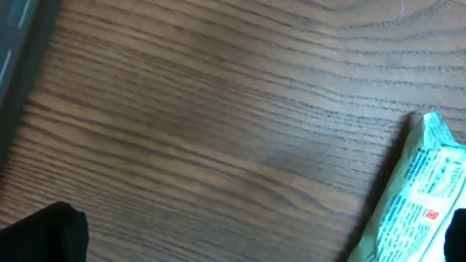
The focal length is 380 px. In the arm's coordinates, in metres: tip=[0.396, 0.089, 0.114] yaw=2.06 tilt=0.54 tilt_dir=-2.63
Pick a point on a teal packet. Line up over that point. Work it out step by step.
Teal packet: at (449, 177)
Where the gripper would land: (263, 169)
Offset right in the image ≈ 0.091 m
Offset up in the image ≈ 0.000 m
Image right, in the arm's axes = (cos(yaw), sin(yaw)) = (cos(2.06), sin(2.06)) = (-0.470, 0.883)
Image up, in the arm's axes = (-sin(yaw), cos(yaw)) = (-0.883, -0.470)
Move = offset right * image right + offset up * image up = 0.091 * (-0.470, 0.883) + 0.000 * (-0.883, -0.470) = (-0.043, 0.080) m
Target = tip + move = (0.396, 0.089) + (-0.043, 0.080) = (0.353, 0.169) m
Distance to move = sqrt((-0.043)^2 + 0.080^2) = 0.091 m
Lined up already (within 0.02 m)? 0.091 >= 0.02, so no
